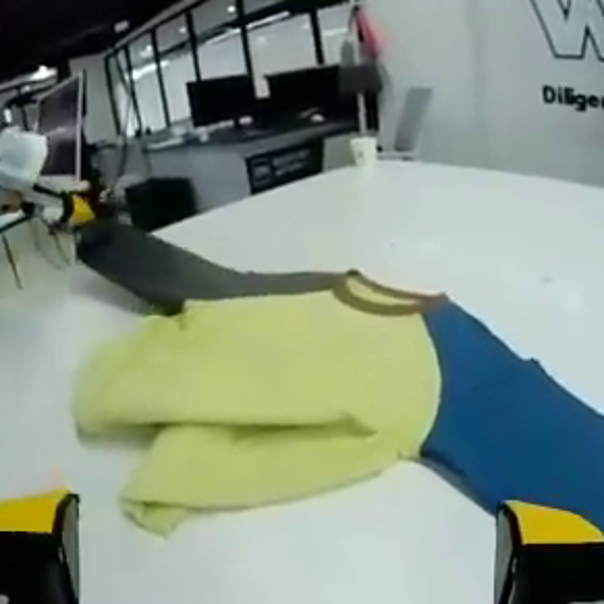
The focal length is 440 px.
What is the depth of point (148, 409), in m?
0.318
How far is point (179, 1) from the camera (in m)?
4.353
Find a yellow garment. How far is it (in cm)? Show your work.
Pixel: (281, 397)
Edges: (138, 427), (432, 351)
Span in pixels = sqrt((432 - 138)^2 + (427 - 351)^2) = 304 px
Actual span ≈ 26.0 cm
Depth = focal length * actual span / span in pixels = 440 * 26.0 / 304 = 37.6 cm
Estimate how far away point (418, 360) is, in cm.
36.4
